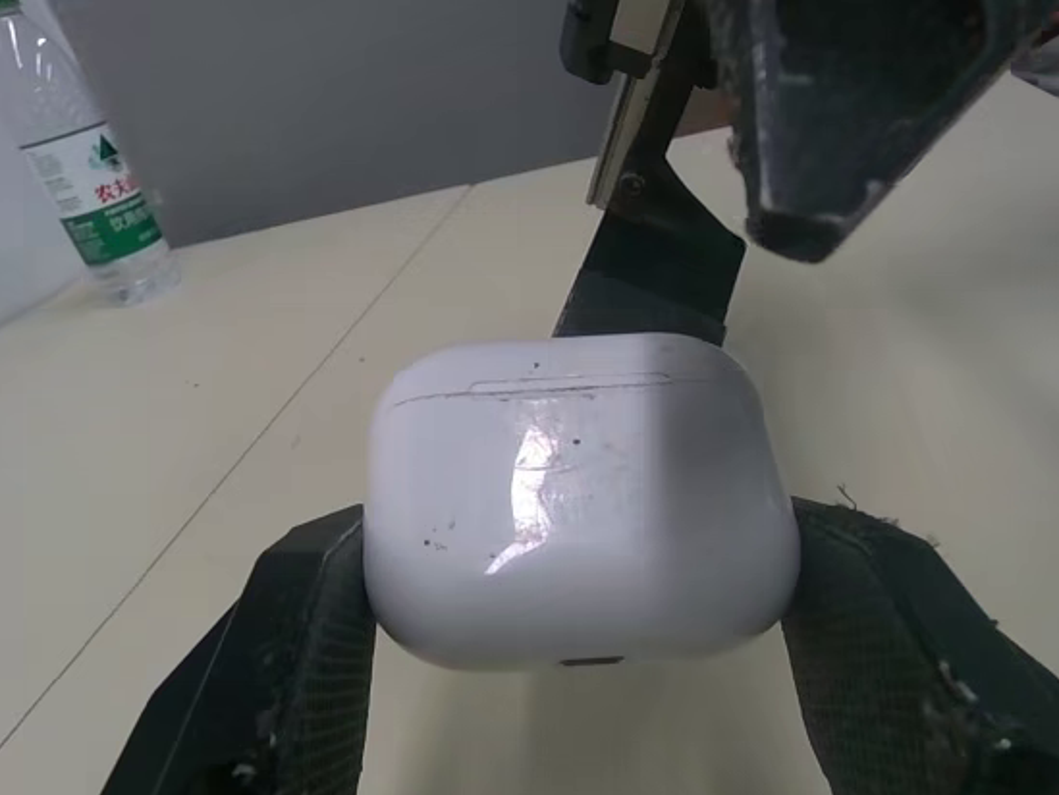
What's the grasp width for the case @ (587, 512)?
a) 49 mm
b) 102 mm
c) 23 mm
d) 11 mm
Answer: a
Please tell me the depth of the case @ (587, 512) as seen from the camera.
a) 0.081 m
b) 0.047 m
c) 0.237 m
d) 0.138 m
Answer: a
